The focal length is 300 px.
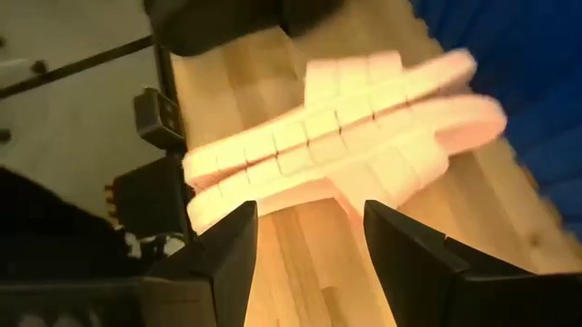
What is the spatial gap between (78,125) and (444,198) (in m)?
1.594

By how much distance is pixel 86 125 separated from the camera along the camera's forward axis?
137.1 centimetres

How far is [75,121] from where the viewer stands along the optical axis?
1.388 metres

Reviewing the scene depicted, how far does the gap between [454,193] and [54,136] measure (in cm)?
168.0

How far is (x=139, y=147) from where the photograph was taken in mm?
1303

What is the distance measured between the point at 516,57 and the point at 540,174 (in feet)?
0.342

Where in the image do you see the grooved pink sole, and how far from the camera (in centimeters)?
(346, 144), 19.9 centimeters

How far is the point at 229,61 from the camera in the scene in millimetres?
346

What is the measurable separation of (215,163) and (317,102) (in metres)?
0.088

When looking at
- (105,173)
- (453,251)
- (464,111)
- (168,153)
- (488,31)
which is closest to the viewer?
(453,251)

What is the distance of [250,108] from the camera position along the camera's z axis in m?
0.323

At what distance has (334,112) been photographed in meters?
0.208

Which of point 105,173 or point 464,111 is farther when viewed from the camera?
point 105,173

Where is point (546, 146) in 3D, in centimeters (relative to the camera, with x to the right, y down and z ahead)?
(20.6, -1.2, 23.4)

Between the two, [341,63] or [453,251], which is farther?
[341,63]

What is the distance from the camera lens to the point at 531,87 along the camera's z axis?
0.226 metres

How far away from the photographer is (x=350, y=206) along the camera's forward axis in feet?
0.629

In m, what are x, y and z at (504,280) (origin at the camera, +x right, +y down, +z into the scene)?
(0.035, 0.019, 0.048)
